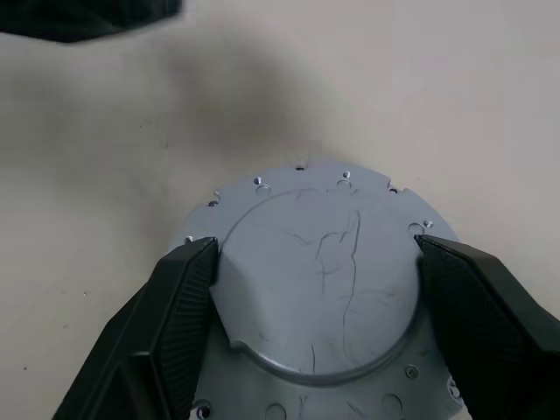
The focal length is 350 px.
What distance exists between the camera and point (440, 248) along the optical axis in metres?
0.085

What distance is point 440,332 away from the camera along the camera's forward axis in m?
0.082

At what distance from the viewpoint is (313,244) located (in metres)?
0.095

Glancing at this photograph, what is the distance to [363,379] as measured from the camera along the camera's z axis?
78mm

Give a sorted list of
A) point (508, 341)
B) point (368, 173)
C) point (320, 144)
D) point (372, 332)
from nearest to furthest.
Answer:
point (508, 341) < point (372, 332) < point (368, 173) < point (320, 144)

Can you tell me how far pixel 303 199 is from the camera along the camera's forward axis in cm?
10.4

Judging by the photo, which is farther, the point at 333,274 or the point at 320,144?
the point at 320,144

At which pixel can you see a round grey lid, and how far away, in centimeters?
(324,290), 8.7 centimeters

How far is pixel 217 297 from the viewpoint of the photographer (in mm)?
88

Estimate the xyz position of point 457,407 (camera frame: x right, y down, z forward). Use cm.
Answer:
(4.0, 4.4, 7.6)

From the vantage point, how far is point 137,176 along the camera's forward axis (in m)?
0.149

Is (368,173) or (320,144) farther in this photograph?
(320,144)

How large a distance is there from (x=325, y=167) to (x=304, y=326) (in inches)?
2.18

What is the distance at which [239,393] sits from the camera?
7.7cm

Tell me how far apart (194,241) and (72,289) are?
60 millimetres

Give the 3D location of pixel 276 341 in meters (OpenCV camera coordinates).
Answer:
(0.000, 0.030, 0.080)

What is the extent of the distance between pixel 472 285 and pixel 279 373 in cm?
4.5

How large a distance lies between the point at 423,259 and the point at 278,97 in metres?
0.116
